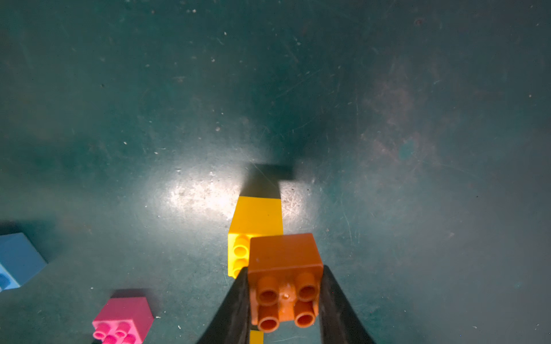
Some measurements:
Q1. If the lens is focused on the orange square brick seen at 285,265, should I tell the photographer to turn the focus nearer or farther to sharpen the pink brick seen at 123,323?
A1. farther

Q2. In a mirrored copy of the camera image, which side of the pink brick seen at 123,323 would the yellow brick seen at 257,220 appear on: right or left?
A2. left

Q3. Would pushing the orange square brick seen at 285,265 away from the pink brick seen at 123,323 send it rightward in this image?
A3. yes

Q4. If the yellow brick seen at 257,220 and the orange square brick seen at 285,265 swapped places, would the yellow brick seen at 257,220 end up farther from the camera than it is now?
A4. no

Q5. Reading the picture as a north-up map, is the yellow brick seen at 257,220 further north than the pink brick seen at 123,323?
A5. yes

